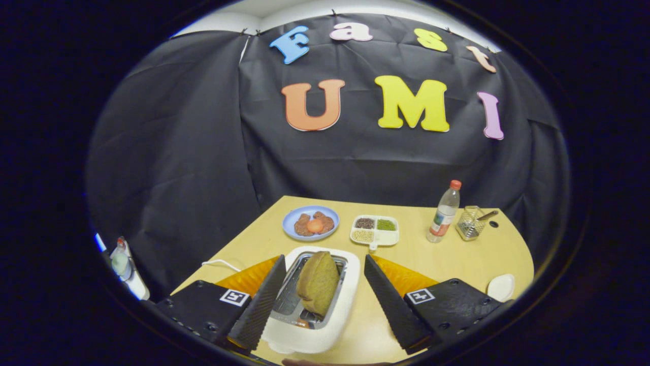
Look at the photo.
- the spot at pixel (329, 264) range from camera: 0.19 m
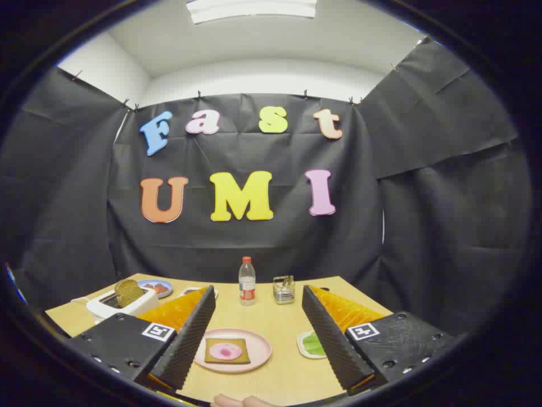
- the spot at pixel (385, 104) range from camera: 0.88 m
